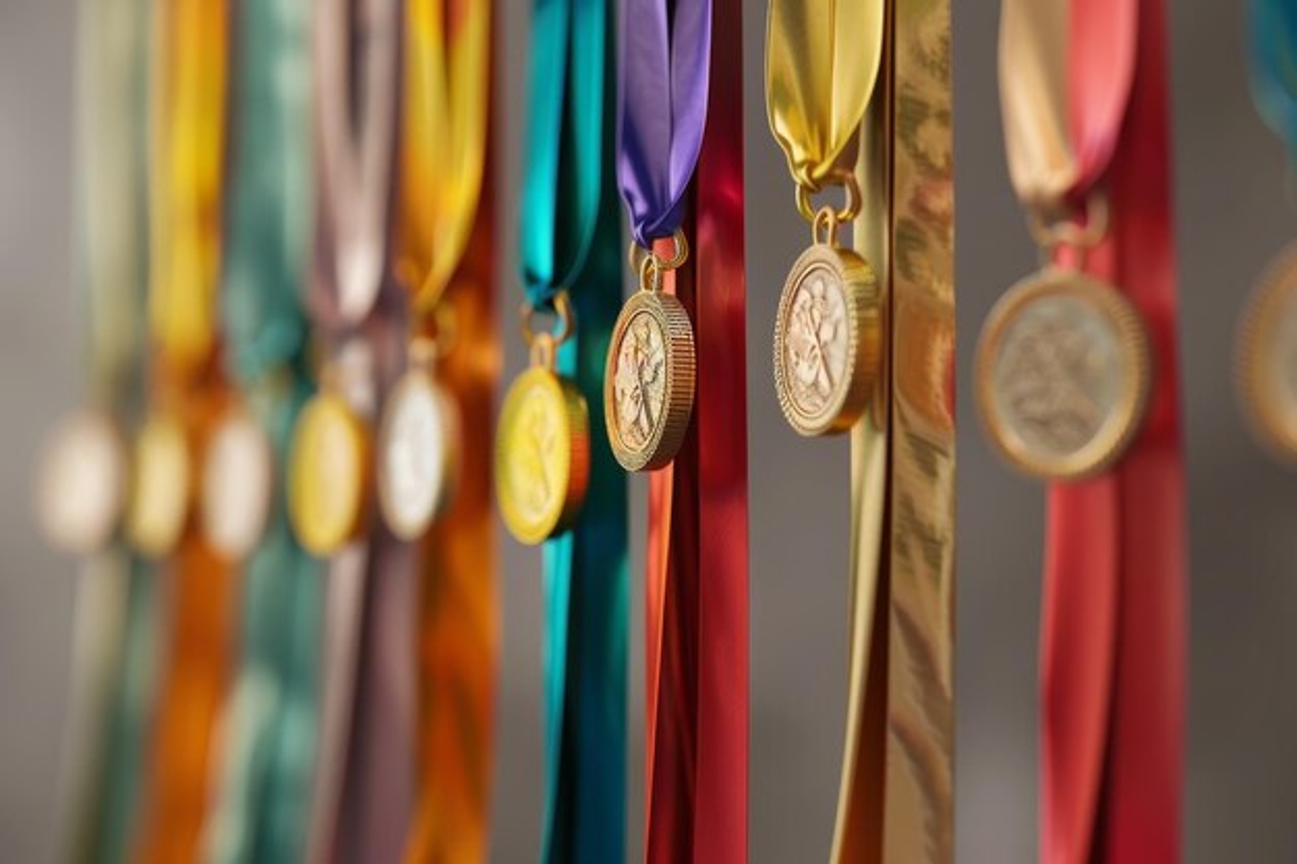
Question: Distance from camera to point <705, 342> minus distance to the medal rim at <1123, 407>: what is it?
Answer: My estimate is 11.8 cm.

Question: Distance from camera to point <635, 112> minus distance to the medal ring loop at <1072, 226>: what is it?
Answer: My estimate is 11.1 cm.

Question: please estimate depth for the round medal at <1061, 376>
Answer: The round medal at <1061, 376> sits about 62.1 cm away.

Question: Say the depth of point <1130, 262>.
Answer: Close to 62.1 cm.

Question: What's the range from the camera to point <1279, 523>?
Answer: That's 63.7 cm.

